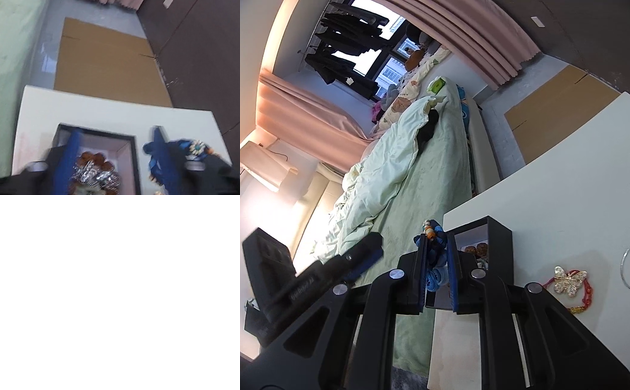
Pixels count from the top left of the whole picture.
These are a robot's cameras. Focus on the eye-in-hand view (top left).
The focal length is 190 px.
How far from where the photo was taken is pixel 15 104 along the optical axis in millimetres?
277

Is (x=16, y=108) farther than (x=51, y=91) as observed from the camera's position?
No

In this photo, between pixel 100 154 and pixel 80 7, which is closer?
pixel 100 154

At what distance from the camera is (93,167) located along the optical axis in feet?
0.77

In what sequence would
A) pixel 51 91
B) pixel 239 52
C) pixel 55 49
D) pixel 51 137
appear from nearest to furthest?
pixel 51 137 < pixel 51 91 < pixel 239 52 < pixel 55 49

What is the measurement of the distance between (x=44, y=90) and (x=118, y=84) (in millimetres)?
765

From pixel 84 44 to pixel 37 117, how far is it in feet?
3.11

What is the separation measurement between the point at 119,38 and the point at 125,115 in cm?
108.8

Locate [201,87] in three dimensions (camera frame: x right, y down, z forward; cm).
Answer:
(43.3, -4.7, 93.7)

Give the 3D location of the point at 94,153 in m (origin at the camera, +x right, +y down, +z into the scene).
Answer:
(-0.037, 0.084, 0.274)

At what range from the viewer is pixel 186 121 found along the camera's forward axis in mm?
406

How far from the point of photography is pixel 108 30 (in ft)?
4.41

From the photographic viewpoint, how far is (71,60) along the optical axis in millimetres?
1015

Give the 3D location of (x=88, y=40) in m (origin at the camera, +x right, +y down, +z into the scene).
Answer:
(-0.203, -0.370, 1.177)

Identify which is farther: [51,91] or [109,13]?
[109,13]

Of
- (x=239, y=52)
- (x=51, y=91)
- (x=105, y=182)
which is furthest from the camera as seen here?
(x=239, y=52)

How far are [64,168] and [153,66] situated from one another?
1269 millimetres

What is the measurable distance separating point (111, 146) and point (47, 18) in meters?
1.17

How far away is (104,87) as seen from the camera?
999 mm

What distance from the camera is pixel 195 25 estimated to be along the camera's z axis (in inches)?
39.65

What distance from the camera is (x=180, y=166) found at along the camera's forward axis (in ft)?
0.28

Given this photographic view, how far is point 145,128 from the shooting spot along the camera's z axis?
1.138ft

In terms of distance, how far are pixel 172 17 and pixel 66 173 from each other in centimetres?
133.7
